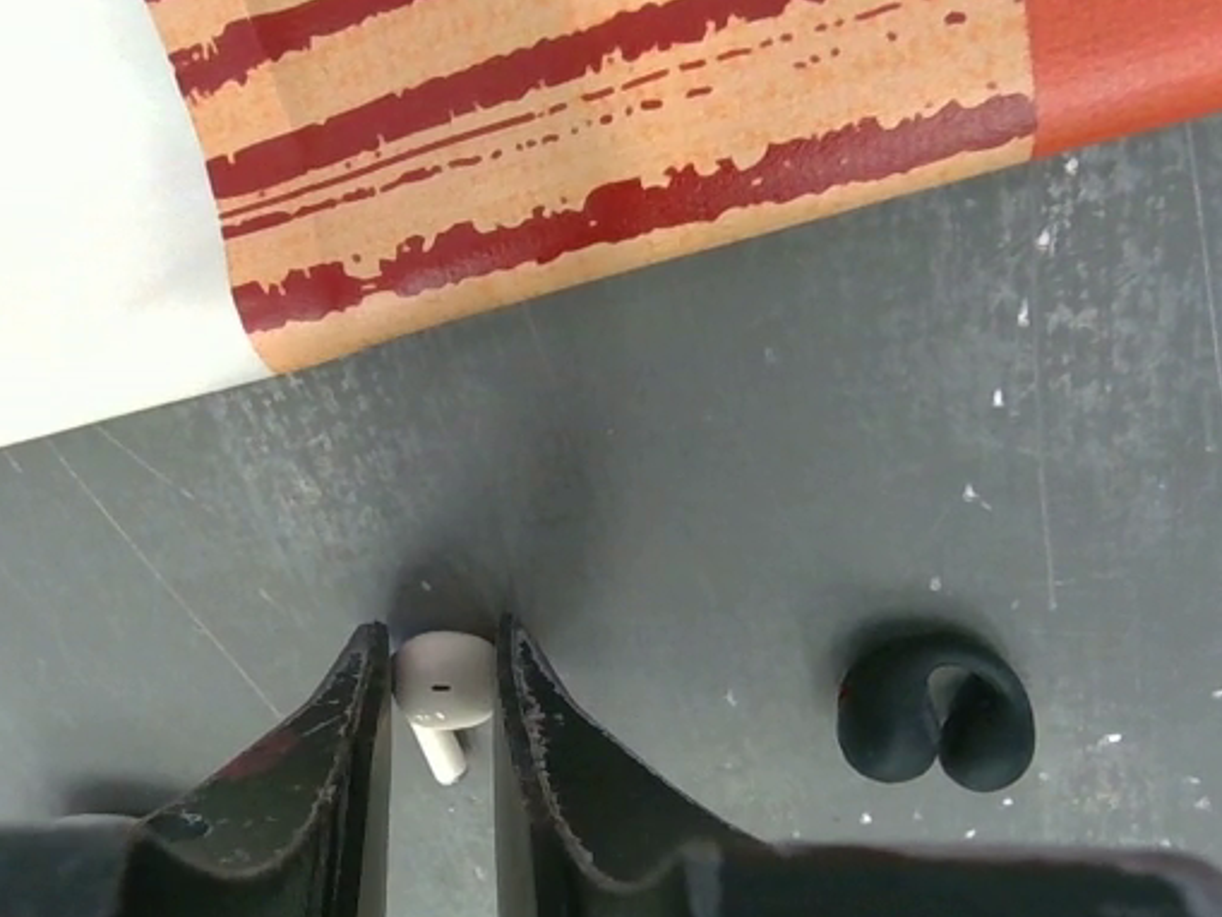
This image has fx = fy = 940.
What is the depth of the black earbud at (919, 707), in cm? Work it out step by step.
Actual span ≈ 2.6 cm
Edge pixels: (841, 700), (1033, 719)
Span in the image = √((1033 − 841)² + (719 − 700)²) = 193 px
Distance from the camera = focal length × actual span / span in the image = 940 × 2.6 / 193 = 12.7 cm
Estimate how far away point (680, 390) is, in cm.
12.6
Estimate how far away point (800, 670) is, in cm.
14.3
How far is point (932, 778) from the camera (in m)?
0.148
